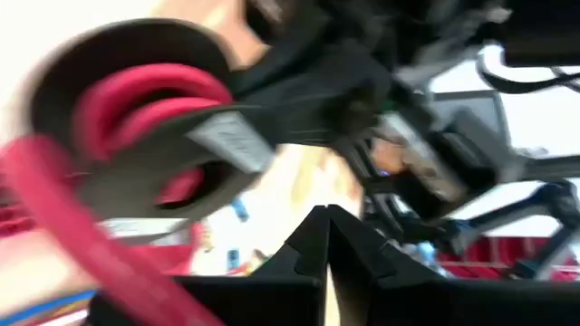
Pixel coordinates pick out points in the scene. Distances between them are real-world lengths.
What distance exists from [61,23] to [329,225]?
239mm

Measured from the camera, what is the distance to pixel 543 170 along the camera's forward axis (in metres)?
0.466

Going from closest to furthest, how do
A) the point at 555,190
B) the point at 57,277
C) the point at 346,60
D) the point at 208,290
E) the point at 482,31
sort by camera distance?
the point at 208,290 → the point at 346,60 → the point at 482,31 → the point at 57,277 → the point at 555,190

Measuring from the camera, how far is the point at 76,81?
7.3 cm

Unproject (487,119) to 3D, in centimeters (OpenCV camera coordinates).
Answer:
(83.1, -19.7, 124.3)

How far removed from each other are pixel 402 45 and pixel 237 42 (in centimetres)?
26.4

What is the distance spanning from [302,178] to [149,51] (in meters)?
0.369

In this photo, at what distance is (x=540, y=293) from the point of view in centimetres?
3.4

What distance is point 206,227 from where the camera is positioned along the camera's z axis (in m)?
0.284

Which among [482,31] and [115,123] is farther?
[482,31]

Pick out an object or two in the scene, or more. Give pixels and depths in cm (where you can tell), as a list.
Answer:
- spool [136,117]: 8.1 cm
- thick red strand [82,235]

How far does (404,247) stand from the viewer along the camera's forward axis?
0.792 m

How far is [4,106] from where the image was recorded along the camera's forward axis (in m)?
0.174

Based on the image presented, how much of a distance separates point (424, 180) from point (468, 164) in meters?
0.026

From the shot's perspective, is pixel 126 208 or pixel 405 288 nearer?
pixel 405 288

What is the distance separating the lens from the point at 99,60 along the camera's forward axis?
0.073 m

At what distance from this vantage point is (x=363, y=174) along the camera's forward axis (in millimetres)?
609

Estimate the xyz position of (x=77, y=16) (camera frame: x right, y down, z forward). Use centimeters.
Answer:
(-15.7, -10.9, 21.2)
